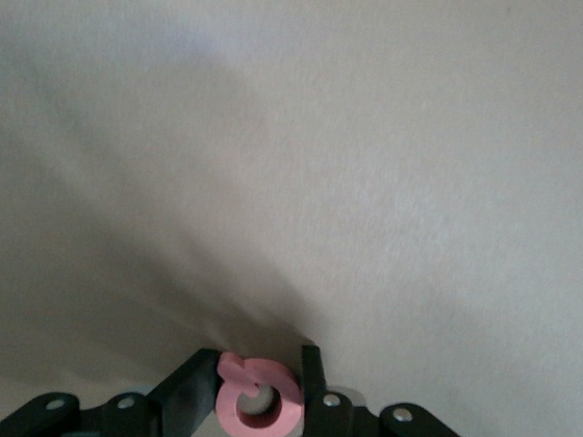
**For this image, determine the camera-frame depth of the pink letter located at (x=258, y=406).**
About 15.1 centimeters from the camera.

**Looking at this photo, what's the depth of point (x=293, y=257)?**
I'd estimate 14.7 centimeters.

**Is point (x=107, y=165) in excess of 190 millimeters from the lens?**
No.

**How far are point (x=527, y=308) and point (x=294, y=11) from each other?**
The distance is about 14.3 centimeters.

